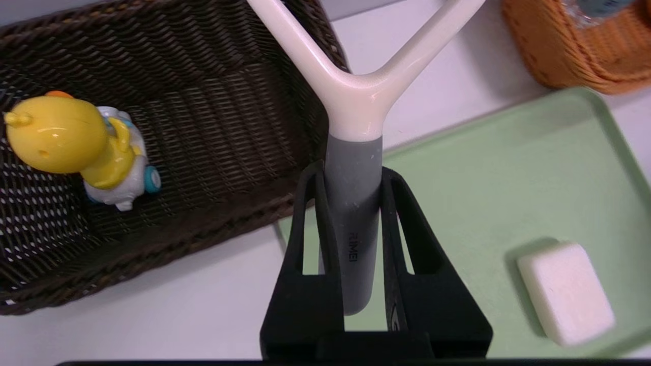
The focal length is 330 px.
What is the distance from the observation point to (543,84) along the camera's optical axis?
367mm

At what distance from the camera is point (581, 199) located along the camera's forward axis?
352mm

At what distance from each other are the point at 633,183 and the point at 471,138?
0.614ft

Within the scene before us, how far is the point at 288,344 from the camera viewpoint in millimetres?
64

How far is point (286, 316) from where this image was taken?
2.69 inches

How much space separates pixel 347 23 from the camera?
1.236ft

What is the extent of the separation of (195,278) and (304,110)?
19.6 cm

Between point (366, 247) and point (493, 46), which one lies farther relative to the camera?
point (493, 46)

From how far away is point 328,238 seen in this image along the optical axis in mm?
91

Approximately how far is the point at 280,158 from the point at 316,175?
0.738ft

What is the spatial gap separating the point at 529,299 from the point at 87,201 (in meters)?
0.45

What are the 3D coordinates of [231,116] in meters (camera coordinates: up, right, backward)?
(0.071, -0.096, -0.337)

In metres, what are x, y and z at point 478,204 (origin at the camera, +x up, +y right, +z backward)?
(-0.020, 0.162, -0.344)

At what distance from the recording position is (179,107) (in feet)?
1.10

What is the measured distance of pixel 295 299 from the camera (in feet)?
0.24

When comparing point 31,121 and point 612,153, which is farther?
point 612,153

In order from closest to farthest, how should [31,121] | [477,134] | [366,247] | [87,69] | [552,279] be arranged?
[366,247] → [31,121] → [87,69] → [552,279] → [477,134]

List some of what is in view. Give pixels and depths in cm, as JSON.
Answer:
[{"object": "peeler", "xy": [354, 218], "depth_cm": 11.3}]
